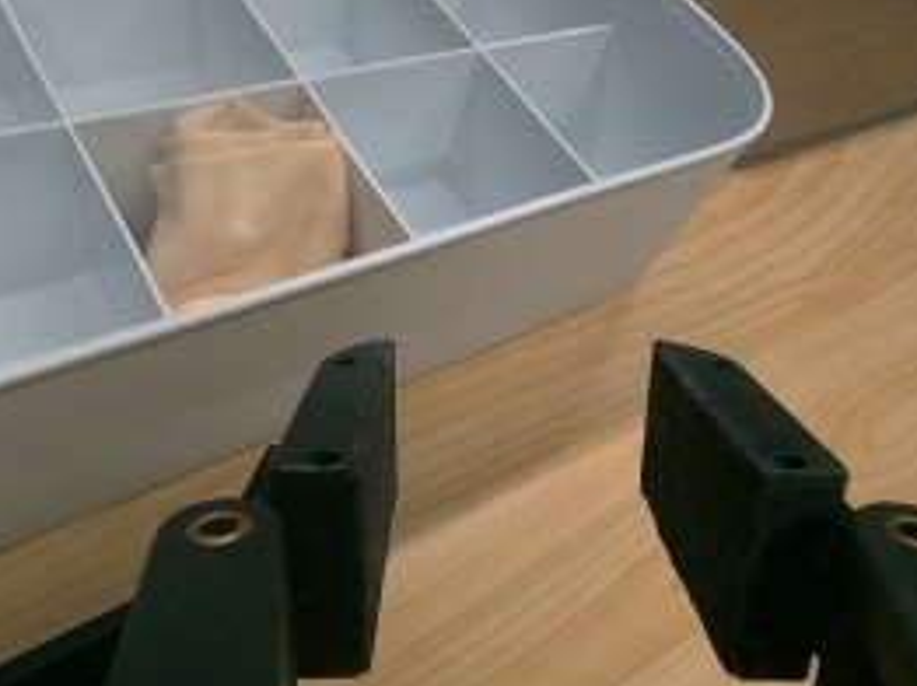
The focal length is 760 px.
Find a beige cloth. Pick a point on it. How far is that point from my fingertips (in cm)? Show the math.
Where the fingertips would meet: at (519, 374), depth ≈ 11.2 cm
Beige cloth: at (253, 169), depth ≈ 18.7 cm
Ahead = object depth - fingertip depth = 18.7 - 11.2 = 7.5 cm
Right of the fingertips ≈ -5.9 cm
Down from the fingertips ≈ -4.9 cm
Straight-line distance = √(ahead² + right² + down²) = √(7.5² + (-5.9)² + (-4.9)²) = 10.7 cm
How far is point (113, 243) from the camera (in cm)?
18.0
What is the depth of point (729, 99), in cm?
23.4
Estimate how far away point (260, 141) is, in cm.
18.8
